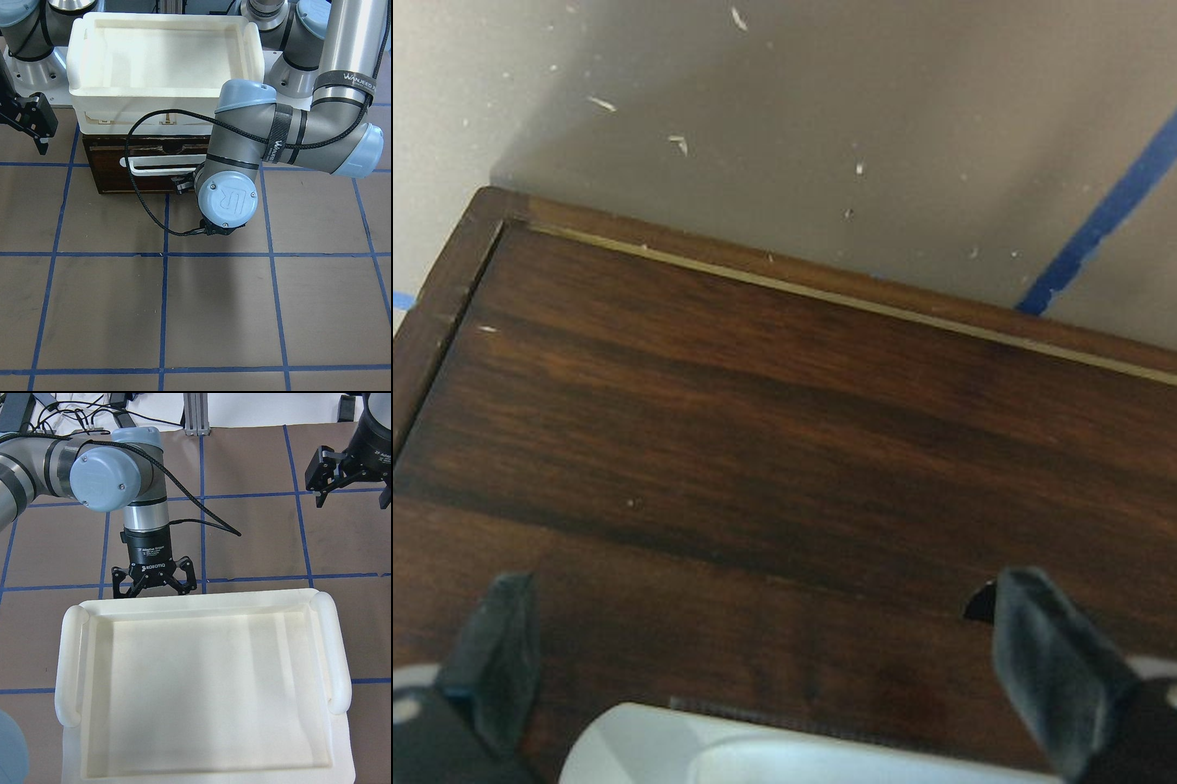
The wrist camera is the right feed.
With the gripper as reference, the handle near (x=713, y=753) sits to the left.
